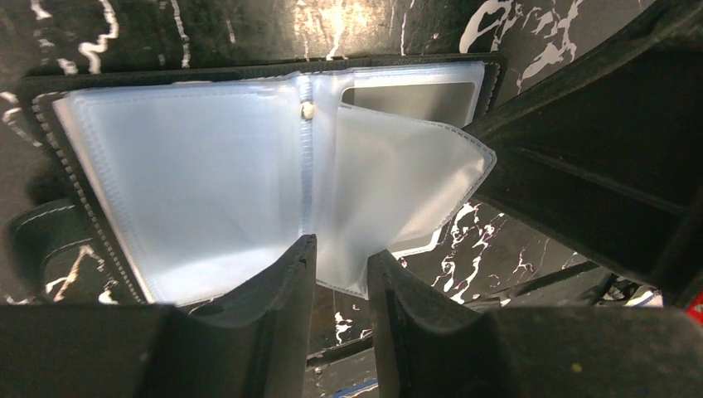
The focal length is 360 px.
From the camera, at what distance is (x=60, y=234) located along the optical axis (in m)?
0.127

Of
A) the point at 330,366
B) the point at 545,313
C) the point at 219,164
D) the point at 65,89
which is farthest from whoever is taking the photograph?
the point at 330,366

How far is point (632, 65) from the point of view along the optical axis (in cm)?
8.7

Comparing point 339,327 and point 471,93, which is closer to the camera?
point 471,93

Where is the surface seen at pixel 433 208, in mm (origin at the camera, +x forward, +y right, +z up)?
(132, 32, -2)

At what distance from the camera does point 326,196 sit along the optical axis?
14.8 cm

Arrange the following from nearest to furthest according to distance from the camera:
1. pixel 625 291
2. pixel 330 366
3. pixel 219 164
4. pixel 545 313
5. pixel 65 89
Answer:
1. pixel 545 313
2. pixel 65 89
3. pixel 219 164
4. pixel 330 366
5. pixel 625 291

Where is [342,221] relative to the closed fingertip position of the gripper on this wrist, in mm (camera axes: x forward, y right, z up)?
(0, 1, 10)

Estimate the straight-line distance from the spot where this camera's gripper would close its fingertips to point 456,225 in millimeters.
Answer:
87

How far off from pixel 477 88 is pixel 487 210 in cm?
8.8

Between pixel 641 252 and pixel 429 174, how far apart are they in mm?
64

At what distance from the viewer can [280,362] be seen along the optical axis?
79mm

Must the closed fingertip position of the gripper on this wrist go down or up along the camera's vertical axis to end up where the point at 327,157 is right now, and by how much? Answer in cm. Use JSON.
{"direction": "up", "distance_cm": 3.5}

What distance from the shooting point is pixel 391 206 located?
13.6 centimetres

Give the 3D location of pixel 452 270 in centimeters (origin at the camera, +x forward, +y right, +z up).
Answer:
(23.7, 7.1, -4.5)

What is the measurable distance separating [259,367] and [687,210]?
4.05 inches

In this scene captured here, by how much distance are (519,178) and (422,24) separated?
0.061m

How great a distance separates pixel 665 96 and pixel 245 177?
122 millimetres

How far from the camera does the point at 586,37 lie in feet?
0.478

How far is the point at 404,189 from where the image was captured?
13.2cm

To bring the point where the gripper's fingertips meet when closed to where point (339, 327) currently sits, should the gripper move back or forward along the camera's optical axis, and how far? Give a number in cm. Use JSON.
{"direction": "forward", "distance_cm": 8.9}

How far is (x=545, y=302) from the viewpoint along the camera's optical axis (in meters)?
0.342

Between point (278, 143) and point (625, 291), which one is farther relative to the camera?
point (625, 291)

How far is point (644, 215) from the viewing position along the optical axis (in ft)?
0.310

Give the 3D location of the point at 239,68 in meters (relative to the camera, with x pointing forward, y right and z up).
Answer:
(0.110, -0.032, 0.041)

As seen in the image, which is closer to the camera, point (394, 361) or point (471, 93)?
point (394, 361)

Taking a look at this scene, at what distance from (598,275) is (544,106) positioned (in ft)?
1.051
